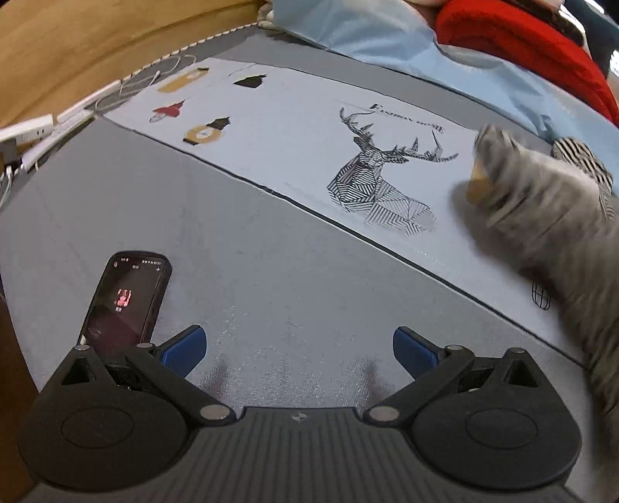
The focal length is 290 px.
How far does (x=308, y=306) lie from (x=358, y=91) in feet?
1.348

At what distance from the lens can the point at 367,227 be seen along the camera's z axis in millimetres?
278

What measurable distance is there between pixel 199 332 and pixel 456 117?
52.2cm

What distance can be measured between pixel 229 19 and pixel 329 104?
2.160 feet

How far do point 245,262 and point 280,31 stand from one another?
83.2cm

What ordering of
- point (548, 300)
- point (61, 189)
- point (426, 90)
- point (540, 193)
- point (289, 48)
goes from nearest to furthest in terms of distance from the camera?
point (540, 193) → point (548, 300) → point (61, 189) → point (426, 90) → point (289, 48)

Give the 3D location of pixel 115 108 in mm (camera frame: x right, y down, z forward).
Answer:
(-402, -322, 457)

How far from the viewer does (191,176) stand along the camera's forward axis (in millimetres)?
326

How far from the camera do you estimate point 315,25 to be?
1.818 ft

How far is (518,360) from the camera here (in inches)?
2.89

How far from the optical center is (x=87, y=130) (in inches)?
16.60

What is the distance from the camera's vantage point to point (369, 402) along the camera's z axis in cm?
19.2

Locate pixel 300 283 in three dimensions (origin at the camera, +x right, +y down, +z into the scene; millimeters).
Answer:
(-3, 21, 247)

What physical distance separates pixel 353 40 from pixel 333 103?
0.312 meters

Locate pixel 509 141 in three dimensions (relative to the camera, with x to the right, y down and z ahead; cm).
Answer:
(19.7, -11.2, 20.5)

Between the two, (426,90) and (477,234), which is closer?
(477,234)

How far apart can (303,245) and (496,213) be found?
7.50 inches

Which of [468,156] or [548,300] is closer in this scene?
[548,300]

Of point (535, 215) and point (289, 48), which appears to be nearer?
point (535, 215)

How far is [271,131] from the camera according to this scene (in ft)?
1.222

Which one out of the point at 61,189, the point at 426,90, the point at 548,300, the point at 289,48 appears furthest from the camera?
the point at 289,48

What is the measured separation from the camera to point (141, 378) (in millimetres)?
75

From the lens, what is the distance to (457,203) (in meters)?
0.298
